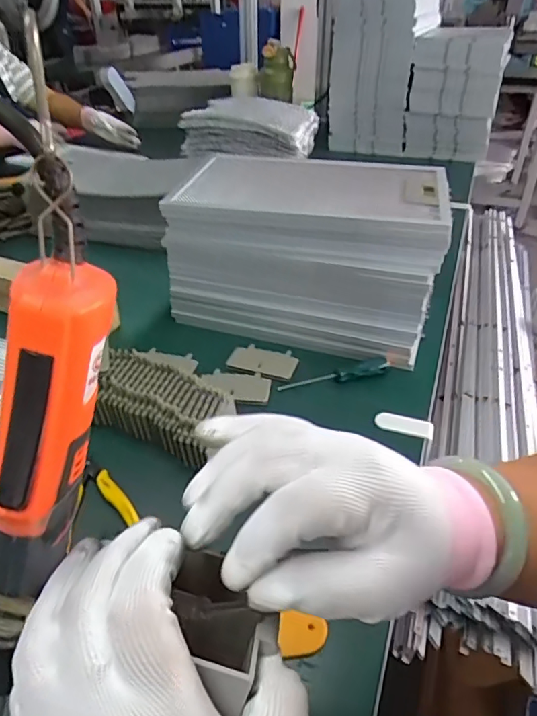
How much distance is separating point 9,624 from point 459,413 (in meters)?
0.689

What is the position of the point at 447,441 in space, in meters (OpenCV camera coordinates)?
(0.278, 0.129, 0.786)

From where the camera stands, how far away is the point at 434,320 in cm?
77.9

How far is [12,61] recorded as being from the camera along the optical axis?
1400mm

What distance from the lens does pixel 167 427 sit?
50.7 centimetres

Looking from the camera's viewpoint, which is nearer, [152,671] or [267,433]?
[152,671]

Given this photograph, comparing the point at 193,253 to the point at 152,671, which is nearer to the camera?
the point at 152,671

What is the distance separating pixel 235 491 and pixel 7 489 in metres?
0.089

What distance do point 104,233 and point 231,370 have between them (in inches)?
18.10

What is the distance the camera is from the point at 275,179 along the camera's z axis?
0.789m

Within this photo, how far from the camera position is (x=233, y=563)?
0.683ft

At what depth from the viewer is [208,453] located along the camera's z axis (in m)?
0.490

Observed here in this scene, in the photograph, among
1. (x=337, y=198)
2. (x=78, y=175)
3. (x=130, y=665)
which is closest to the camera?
(x=130, y=665)

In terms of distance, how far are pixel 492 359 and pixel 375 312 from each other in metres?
0.313

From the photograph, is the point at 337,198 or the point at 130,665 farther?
the point at 337,198

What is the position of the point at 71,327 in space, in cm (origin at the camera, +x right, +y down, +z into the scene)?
(-6.8, -1.0, 17.5)

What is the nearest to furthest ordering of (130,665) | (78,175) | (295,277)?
1. (130,665)
2. (295,277)
3. (78,175)

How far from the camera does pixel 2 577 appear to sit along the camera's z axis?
0.213 meters

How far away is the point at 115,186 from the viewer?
1.242m

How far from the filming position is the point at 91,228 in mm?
930

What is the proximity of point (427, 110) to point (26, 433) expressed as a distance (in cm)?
131.4

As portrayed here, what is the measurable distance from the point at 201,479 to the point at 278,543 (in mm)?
52

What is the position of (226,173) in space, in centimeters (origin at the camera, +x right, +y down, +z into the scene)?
(-6.8, -29.5, 81.3)
